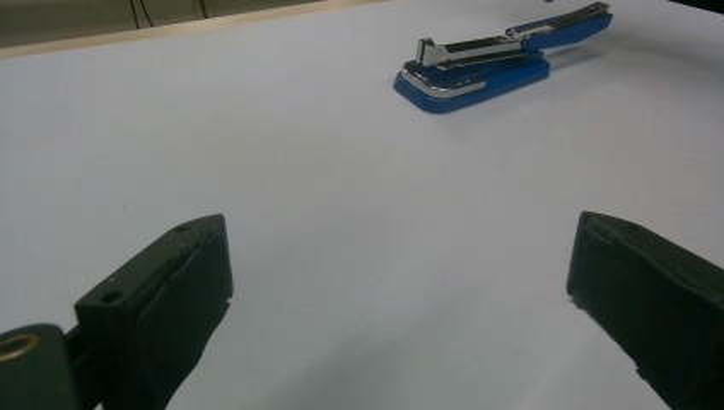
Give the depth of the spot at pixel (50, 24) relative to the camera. 1.067 metres
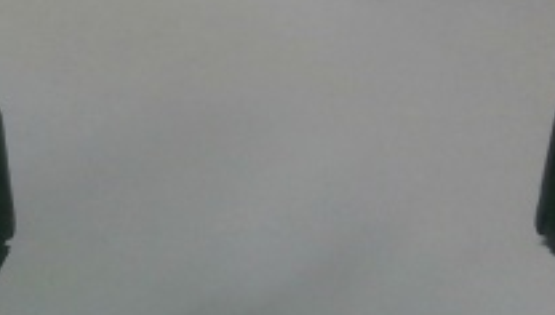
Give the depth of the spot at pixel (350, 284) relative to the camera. 0.159 metres
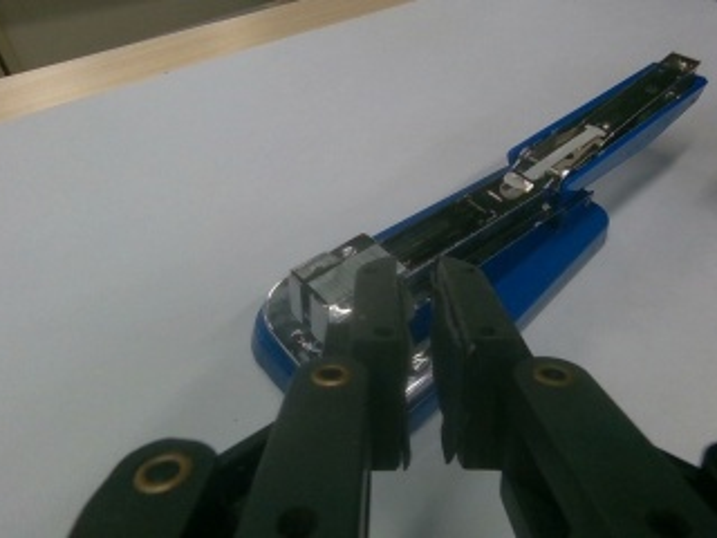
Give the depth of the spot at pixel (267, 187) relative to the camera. 0.201 metres
